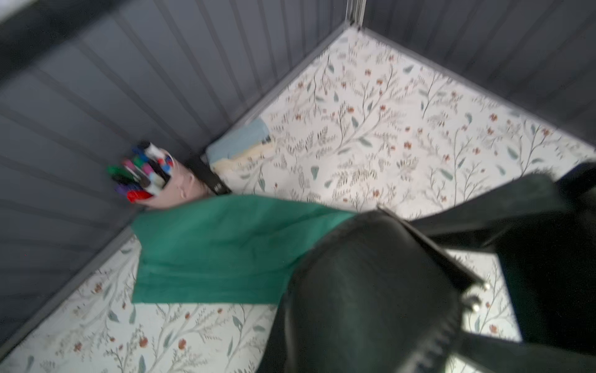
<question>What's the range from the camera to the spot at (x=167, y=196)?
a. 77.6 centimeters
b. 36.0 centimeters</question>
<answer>b.</answer>
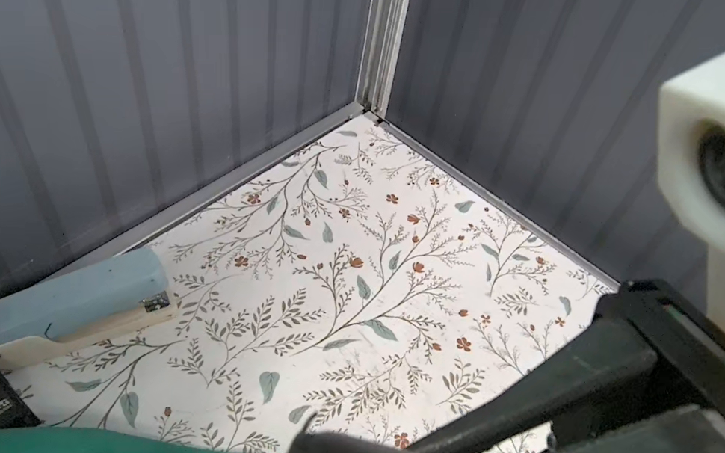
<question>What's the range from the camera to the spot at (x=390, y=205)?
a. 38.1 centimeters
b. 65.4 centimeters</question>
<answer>b.</answer>
